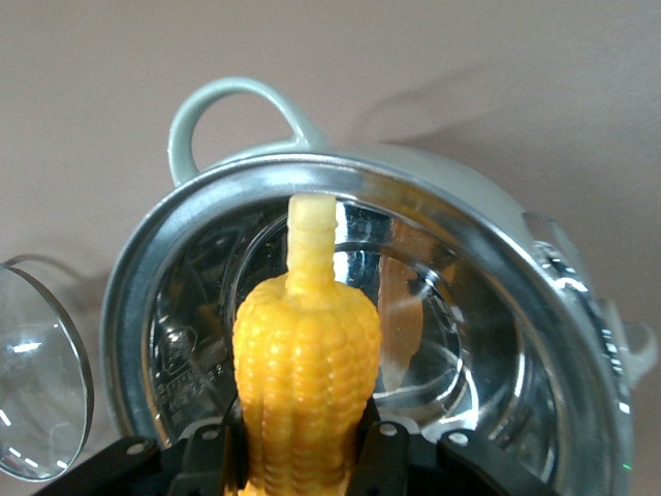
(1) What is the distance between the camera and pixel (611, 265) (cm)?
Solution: 23.5 cm.
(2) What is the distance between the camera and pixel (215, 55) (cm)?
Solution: 29.4 cm.
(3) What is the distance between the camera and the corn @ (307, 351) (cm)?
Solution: 11.1 cm.
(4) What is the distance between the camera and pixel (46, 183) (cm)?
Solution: 37.9 cm.
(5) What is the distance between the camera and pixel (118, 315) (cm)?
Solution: 19.4 cm.
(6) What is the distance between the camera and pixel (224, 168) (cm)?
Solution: 15.4 cm.
